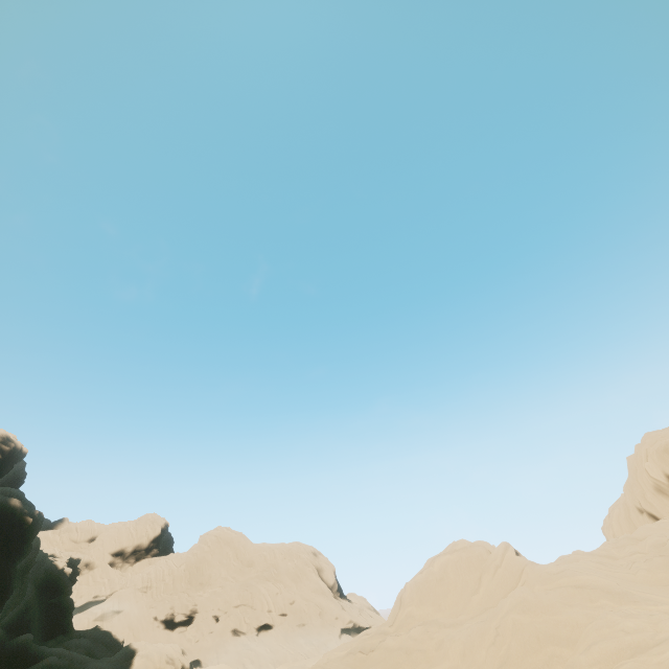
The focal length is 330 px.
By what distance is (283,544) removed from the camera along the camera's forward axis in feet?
252

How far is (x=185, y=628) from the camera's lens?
62.2 m

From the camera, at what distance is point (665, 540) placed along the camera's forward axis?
18.4 meters

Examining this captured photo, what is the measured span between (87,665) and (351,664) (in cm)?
2885

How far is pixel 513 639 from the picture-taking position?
13227mm

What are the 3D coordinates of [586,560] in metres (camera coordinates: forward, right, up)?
(19.06, 14.39, -12.90)

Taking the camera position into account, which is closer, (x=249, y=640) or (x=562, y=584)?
(x=562, y=584)

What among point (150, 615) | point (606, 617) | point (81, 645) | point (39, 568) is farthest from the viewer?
point (150, 615)

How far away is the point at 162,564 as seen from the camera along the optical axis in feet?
249

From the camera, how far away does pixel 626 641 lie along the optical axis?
33.9ft

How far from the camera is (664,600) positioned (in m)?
13.0

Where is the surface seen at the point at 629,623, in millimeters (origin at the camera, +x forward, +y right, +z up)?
(10914, 9635, -9430)

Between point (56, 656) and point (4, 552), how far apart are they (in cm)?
1268

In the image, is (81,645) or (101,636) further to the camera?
(101,636)

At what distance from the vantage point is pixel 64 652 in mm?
31828

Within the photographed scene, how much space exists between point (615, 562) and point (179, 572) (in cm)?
8400

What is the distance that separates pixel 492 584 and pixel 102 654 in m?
44.7

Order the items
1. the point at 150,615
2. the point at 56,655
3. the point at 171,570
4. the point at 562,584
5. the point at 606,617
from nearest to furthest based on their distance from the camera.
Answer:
1. the point at 606,617
2. the point at 562,584
3. the point at 56,655
4. the point at 150,615
5. the point at 171,570

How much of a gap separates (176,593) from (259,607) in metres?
19.6

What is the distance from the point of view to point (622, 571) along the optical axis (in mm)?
16953

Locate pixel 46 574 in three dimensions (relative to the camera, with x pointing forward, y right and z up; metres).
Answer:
(42.41, -36.51, -30.41)

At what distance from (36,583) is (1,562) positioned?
2037 cm
